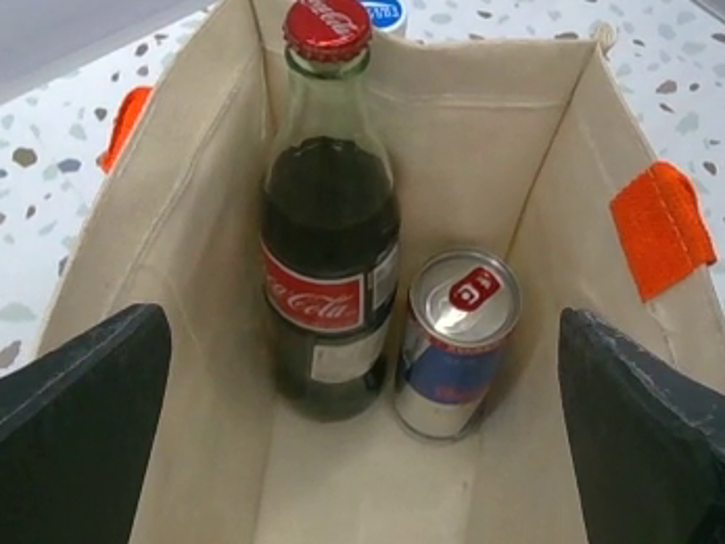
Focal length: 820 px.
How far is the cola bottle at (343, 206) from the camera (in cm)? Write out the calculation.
Real size ≈ 5.3 cm
Opposite edges: (264, 206), (398, 206)
Size in the image = 398 − 264 = 134 px
Distance from the camera = focal length × real size / size in the image = 820 × 5.3 / 134 = 32.4 cm
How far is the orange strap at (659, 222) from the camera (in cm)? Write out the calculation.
Real size ≈ 3.6 cm
Opposite edges: (642, 174), (680, 279)
Size in the image = √((680 − 642)² + (279 − 174)²) = 112 px
Distance from the camera = focal length × real size / size in the image = 820 × 3.6 / 112 = 26.4 cm
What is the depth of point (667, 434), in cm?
9.1
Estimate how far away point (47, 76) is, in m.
0.61
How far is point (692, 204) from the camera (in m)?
0.26
